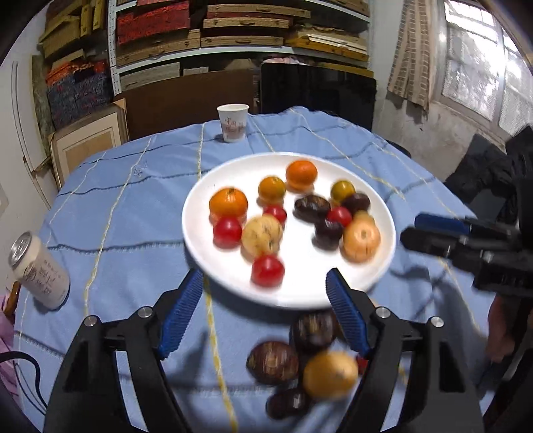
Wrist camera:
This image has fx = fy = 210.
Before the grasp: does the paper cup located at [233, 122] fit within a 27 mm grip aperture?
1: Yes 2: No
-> 2
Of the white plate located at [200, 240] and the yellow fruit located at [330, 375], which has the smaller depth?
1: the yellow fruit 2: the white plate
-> 1
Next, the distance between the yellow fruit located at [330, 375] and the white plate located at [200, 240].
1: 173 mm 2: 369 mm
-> 1
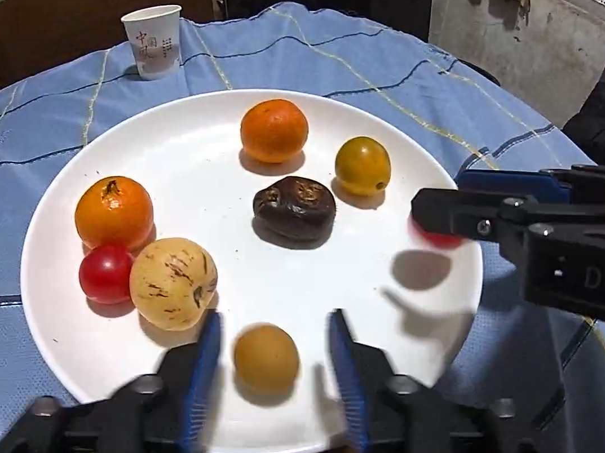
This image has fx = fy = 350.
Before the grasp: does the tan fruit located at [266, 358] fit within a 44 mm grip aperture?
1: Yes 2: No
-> 1
